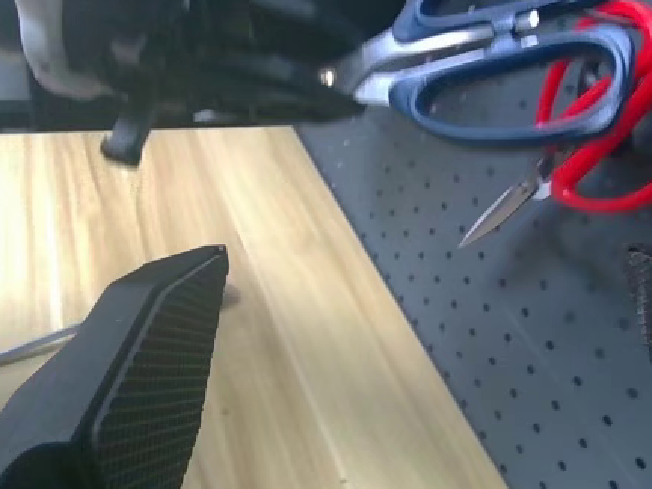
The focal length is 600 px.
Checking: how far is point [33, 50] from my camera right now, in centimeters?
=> 19.9
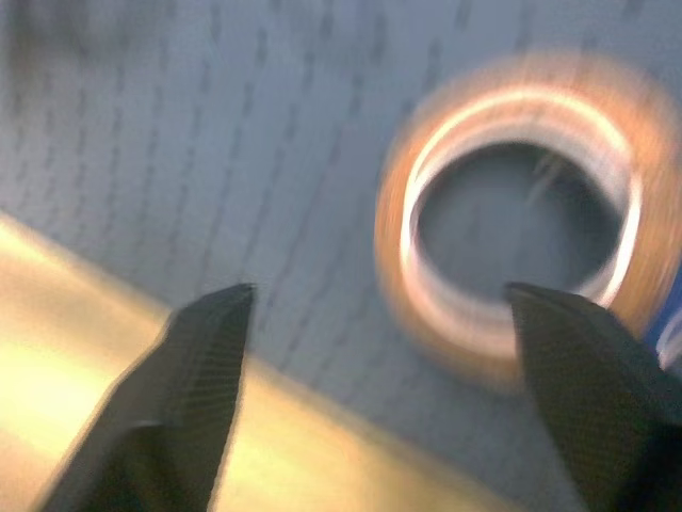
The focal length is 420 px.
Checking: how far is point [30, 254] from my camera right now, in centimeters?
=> 28.6
